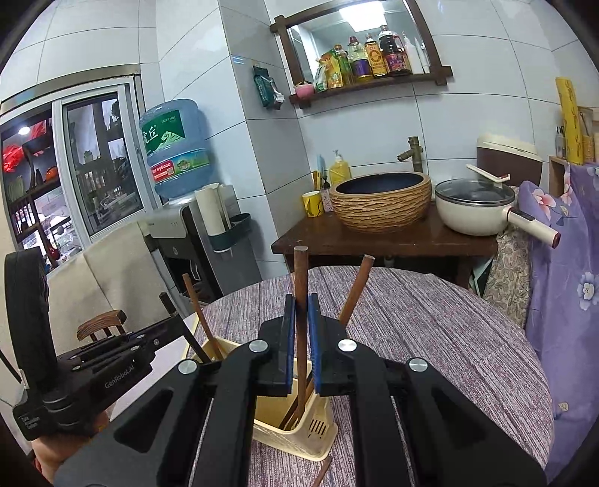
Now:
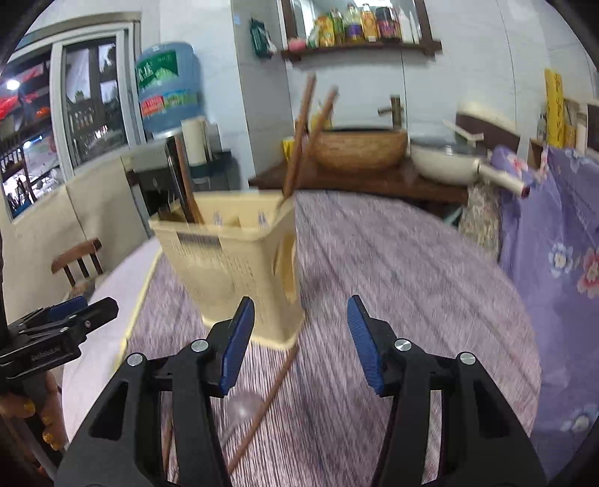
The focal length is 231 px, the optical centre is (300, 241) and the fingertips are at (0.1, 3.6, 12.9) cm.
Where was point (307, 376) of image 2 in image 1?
[338, 484]
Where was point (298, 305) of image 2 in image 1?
[330, 420]
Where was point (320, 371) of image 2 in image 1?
[351, 479]
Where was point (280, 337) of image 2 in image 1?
[315, 449]
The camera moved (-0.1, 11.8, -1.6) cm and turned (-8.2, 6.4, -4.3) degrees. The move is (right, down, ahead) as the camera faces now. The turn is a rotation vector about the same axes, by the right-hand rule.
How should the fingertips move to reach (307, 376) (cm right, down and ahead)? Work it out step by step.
Match in image 1: (338, 484)
Lens distortion: too large to triangulate
Depth ≈ 20.5 cm
Right of the camera ≈ 0.7 cm
Down from the camera ≈ 13.7 cm
Offset = (right, down, depth) − fingertips = (0.7, 13.7, 20.5) − (0.1, 3.6, 12.9) = (0.6, 10.1, 7.6) cm
Would the fingertips close on that exact spot? no
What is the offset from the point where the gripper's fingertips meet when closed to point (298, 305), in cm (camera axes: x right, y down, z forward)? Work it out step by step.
Match in image 1: (330, 420)
Lens distortion: too large to triangulate
Depth ≈ 24.7 cm
Right of the camera ≈ -0.2 cm
Down from the camera ≈ 7.0 cm
Offset = (right, down, depth) − fingertips = (-0.2, 7.0, 24.7) − (0.1, 3.6, 12.9) = (-0.3, 3.4, 11.8) cm
Would the fingertips close on that exact spot? no
